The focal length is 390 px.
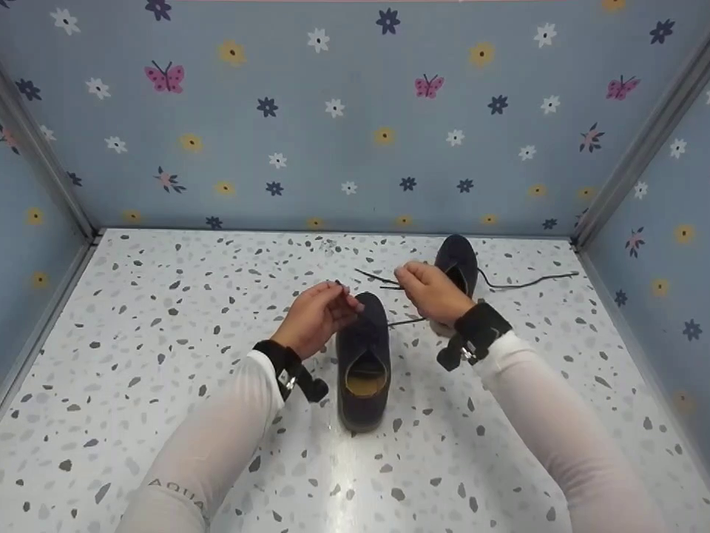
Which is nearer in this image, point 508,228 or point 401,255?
point 401,255

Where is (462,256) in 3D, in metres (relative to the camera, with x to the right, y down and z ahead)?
(0.223, -0.020, 0.800)

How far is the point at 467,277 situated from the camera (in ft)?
2.519

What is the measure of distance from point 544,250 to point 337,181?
529mm

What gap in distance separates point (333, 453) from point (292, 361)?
183 mm

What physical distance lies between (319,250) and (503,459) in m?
0.544

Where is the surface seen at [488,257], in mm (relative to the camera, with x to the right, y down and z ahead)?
(314, -20, 911)

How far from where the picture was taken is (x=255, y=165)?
823mm

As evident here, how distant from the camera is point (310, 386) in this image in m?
0.544

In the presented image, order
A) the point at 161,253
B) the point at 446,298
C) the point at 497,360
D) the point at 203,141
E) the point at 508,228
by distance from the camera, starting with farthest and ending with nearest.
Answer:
the point at 508,228 > the point at 161,253 > the point at 203,141 > the point at 446,298 > the point at 497,360

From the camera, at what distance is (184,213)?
0.910 m

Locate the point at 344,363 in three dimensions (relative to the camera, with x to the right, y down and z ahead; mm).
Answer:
(-18, 160, 644)

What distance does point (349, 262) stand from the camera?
874mm

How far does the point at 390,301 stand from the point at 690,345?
56.5 cm

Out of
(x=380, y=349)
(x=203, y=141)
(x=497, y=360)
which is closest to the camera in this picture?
(x=497, y=360)

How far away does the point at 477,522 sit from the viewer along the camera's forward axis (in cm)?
54.8

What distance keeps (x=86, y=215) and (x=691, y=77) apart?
4.080 ft

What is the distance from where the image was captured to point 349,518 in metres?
0.545

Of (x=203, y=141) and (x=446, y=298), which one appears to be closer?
(x=446, y=298)

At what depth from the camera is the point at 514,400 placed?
1.521 feet

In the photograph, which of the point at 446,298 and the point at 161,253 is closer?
the point at 446,298

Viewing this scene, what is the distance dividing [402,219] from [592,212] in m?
0.468

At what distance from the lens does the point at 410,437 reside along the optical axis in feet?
2.061
